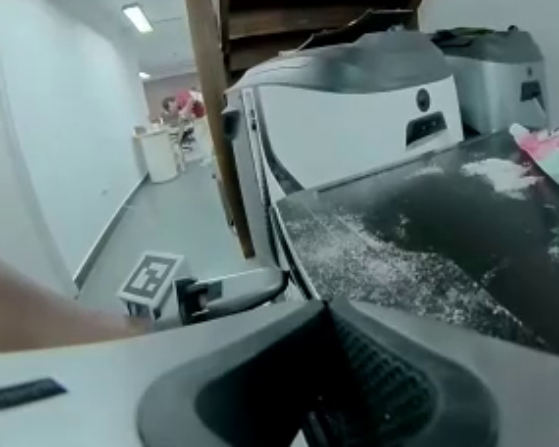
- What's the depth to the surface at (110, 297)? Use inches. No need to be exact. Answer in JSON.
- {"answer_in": 72}
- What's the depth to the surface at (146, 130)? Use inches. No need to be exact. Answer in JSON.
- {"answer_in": 162}
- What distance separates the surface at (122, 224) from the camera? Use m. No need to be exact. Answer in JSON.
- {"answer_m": 2.94}
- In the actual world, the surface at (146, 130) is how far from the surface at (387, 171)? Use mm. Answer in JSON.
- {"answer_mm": 4466}
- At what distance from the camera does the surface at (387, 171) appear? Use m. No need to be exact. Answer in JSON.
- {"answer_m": 0.41}
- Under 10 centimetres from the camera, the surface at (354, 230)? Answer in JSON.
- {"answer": false}
